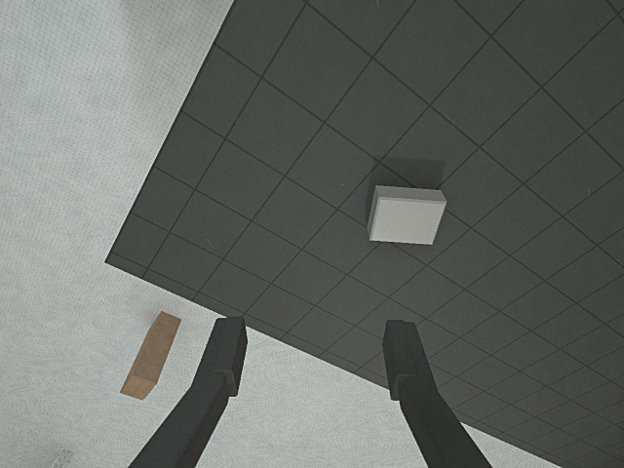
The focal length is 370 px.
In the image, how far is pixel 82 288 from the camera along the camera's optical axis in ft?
4.93

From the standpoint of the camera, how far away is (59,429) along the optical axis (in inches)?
86.41

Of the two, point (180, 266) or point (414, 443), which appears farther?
point (414, 443)

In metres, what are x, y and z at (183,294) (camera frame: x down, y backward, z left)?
(0.054, -0.328, 0.115)

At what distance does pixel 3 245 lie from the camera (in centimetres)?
137.6

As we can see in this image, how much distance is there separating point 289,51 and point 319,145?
0.06m

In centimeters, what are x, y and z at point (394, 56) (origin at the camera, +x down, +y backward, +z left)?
(-10.3, -21.2, -4.8)

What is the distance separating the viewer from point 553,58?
21.2cm

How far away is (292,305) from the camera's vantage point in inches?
13.18

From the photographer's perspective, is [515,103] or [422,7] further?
[515,103]

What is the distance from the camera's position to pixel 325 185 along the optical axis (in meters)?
0.26

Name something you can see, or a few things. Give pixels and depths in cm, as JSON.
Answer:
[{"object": "block", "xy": [406, 214], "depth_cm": 25.4}]

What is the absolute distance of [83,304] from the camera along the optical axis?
156.1 centimetres

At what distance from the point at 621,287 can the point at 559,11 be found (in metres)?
0.24

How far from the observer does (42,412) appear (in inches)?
82.08

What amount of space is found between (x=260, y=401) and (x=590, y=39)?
2.10 m

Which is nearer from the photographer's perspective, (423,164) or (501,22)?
(501,22)

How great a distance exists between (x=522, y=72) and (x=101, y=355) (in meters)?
2.04
